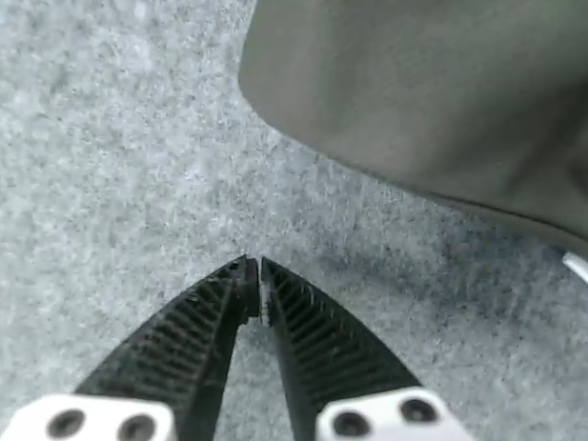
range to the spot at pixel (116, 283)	13.1 centimetres
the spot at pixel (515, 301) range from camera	14.9 centimetres
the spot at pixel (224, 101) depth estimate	13.7 centimetres
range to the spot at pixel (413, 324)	14.4 centimetres
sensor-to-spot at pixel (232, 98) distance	13.7 centimetres
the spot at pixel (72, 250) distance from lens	13.0 centimetres
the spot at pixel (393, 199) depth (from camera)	14.4 centimetres
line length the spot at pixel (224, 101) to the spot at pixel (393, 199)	6.3 centimetres
